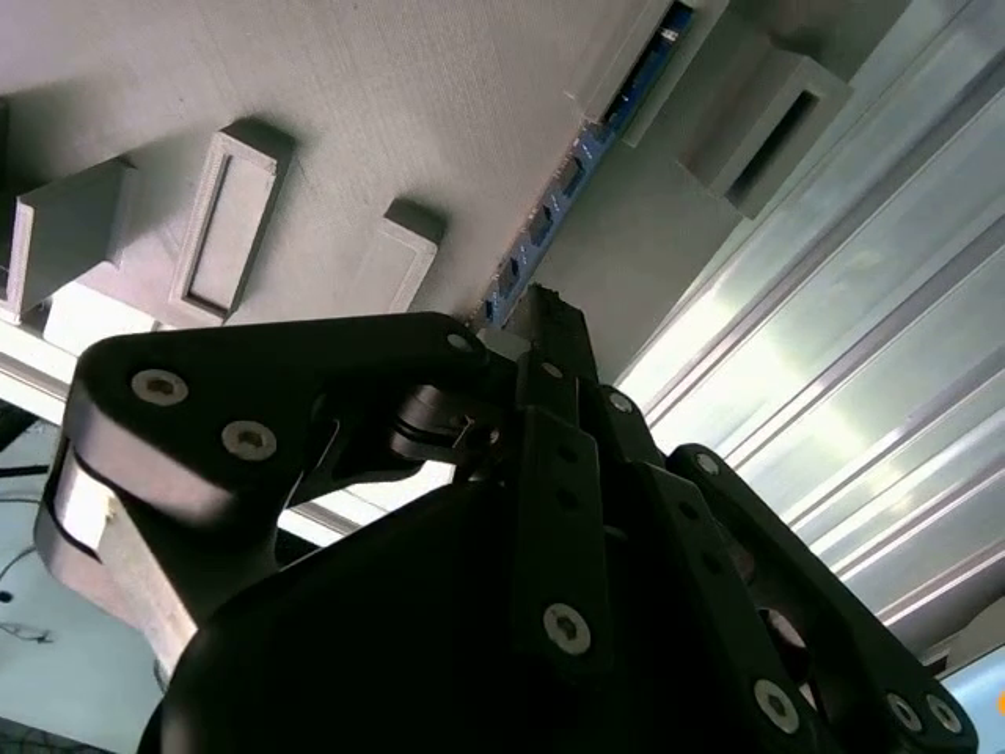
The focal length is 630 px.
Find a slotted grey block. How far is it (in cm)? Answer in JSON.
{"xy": [248, 156], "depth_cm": 16.2}
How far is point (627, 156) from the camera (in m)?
0.170
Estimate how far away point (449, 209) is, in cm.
18.0
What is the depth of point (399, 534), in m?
0.078
